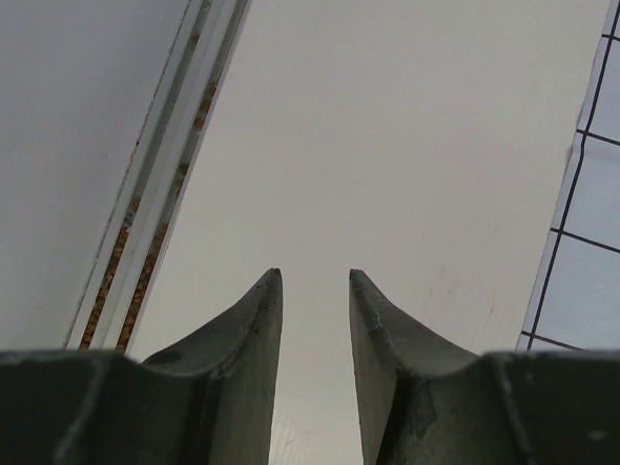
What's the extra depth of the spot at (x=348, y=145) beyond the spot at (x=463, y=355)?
approximately 23.6 cm
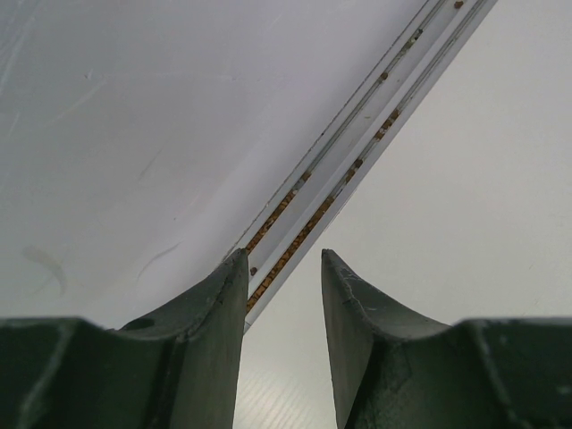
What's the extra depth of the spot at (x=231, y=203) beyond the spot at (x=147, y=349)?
approximately 28.4 cm
